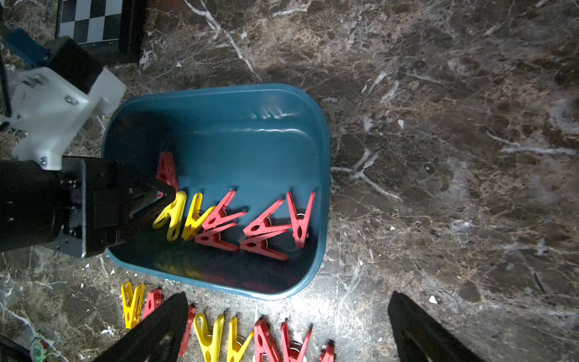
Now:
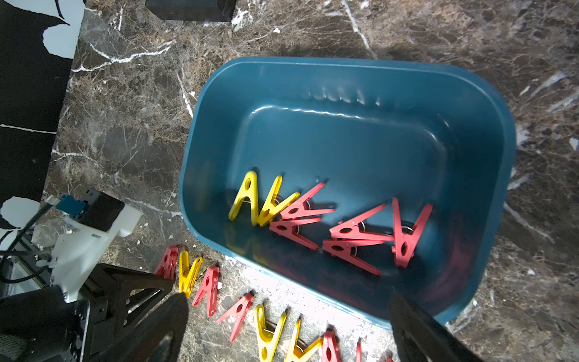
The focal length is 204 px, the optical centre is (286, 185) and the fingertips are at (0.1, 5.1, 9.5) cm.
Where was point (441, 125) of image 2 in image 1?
[308, 126]
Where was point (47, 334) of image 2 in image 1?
out of view
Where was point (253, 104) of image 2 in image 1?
[166, 133]
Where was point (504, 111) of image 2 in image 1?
[320, 113]
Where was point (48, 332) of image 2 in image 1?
out of view
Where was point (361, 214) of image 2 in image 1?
[265, 211]
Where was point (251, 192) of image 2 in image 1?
[174, 211]
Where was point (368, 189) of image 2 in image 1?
[269, 188]
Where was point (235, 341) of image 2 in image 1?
[184, 354]
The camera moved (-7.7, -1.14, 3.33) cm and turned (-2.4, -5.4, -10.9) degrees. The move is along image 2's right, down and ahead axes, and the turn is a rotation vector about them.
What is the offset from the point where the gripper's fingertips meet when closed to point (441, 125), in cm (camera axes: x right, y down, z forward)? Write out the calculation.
Match in image 1: (308, 126)
Lens distortion: small
Without the rotation = (308, 126) rotated by (2.4, 5.4, 10.9) degrees = (340, 123)
Parallax in x = 340 - 441 = -101 px
Pixels from centre = 340 - 286 = 54 px
Depth = (focal length · move right - pixels from centre · move ahead) / parallax = (204 · (-7.7) - 54 · 3.33) / (-101) = (-1570.8 - 179.82) / (-101) = -1750.62 / (-101) = 17.3 cm
Right of the camera ≈ 13.2 cm
Down from the camera ≈ -4.8 cm
Offset = (right, down, depth) - fingertips = (13.2, -4.8, 17.3) - (0.1, 5.1, 9.5) = (13.1, -9.9, 7.8) cm
Between the fingers? no
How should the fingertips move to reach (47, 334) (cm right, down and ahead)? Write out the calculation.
Match in image 1: out of view, so can't triangulate
Depth by eye ≈ 16.5 cm
Right of the camera ≈ -19.5 cm
Down from the camera ≈ 11.3 cm
Offset = (right, down, depth) - fingertips = (-19.5, 11.3, 16.5) - (0.1, 5.1, 9.5) = (-19.6, 6.2, 7.0) cm
Between the fingers? no
